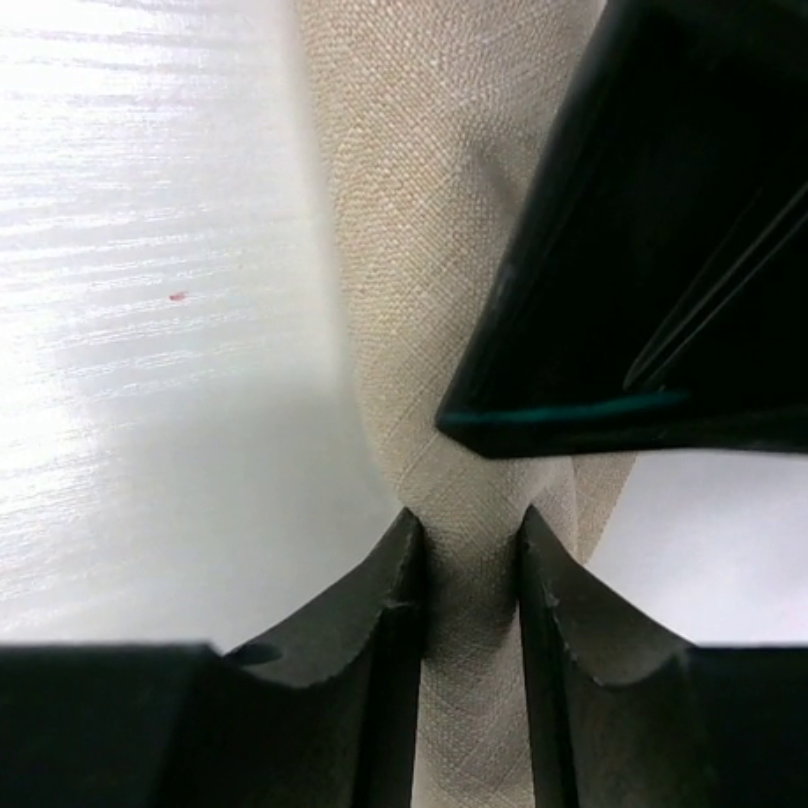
<question>State the distance between the gripper fingertips and the cloth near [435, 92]. Roughly is fine.</question>
<answer>Approx. 0.08 metres</answer>
